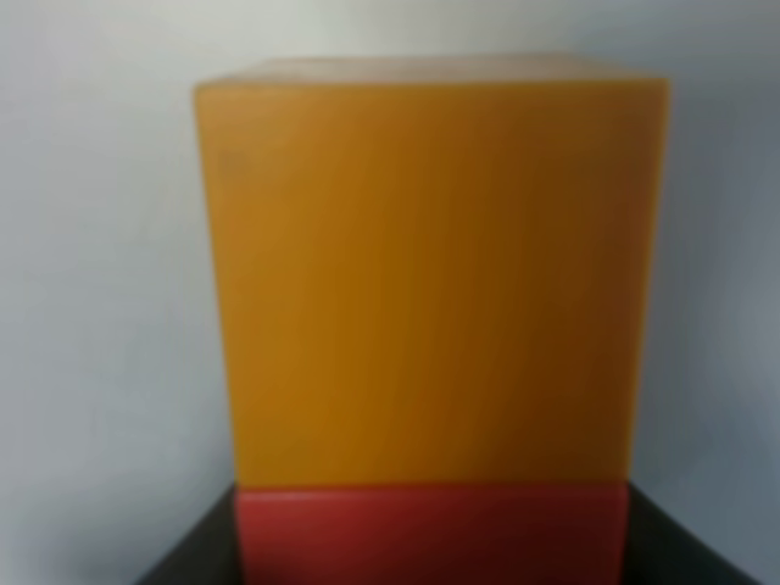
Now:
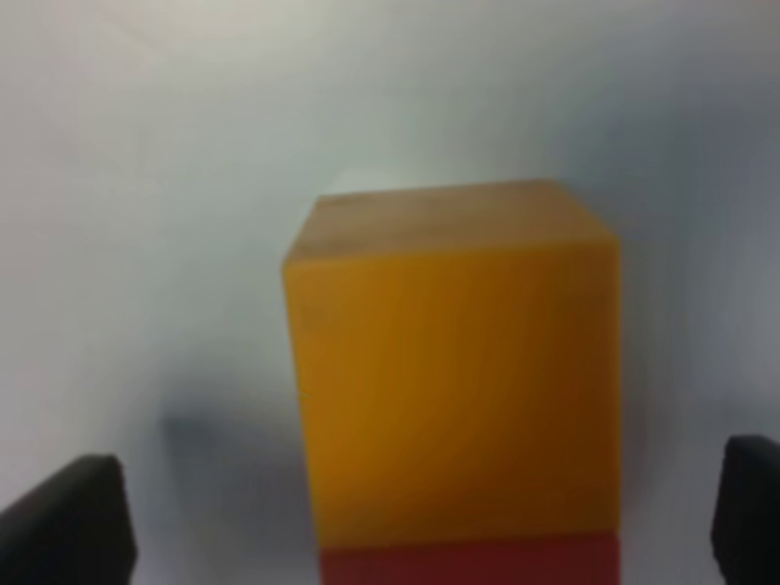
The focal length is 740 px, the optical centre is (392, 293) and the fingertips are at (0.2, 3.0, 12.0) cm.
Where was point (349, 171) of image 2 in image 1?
[310, 39]
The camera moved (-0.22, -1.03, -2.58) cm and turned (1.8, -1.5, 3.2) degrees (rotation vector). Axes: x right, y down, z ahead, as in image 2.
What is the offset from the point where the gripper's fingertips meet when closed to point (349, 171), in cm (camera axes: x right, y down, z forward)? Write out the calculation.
Same point in image 1: (310, 39)
Lens distortion: small
Corrected for the turn = (310, 39) rotated by (-1.8, 1.5, -3.2) degrees = (317, 70)
Disparity in y = 70 − 171 = -101 px
Pixels from centre = 70 − 293 = -223 px
Depth = (focal length × move down − pixels from centre × move ahead) / disparity = (740 × (-1.03) − (-223) × (-2.58)) / (-101) = (-762.2 − 575.34) / (-101) = -1337.54 / (-101) = 13.2 cm
Right of the camera = (x − centre x) × depth / focal length = (349 − 392) × 13.2 / 740 = -0.8 cm
Down from the camera = (y − centre y) × depth / focal length = (171 − 293) × 13.2 / 740 = -2.2 cm
Offset = (right, down, depth) − fingertips = (-0.8, -2.2, 13.2) − (0.2, 3.0, 12.0) = (-1.0, -5.2, 1.2) cm
Would the fingertips close on that exact spot? no
